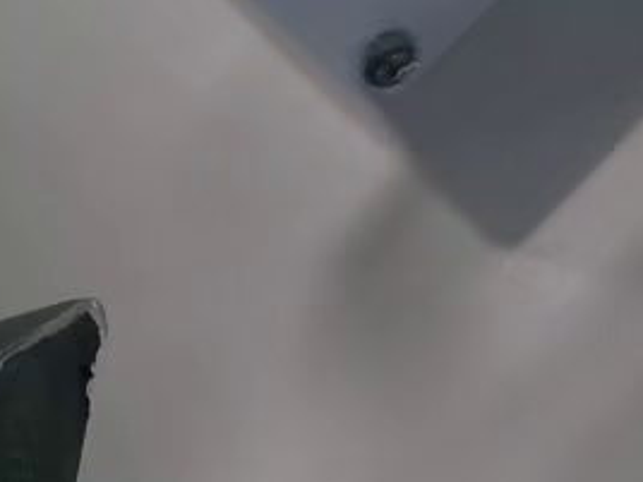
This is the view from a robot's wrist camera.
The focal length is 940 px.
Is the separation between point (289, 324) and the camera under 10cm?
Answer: no
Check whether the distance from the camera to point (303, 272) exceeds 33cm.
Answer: no
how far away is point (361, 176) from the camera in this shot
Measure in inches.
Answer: 6.7in from the camera.
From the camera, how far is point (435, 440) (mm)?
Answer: It's roughly 150mm from the lens.
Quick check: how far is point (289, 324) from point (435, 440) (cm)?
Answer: Roughly 3.4cm.
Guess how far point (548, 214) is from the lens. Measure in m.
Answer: It's roughly 0.152m from the lens.
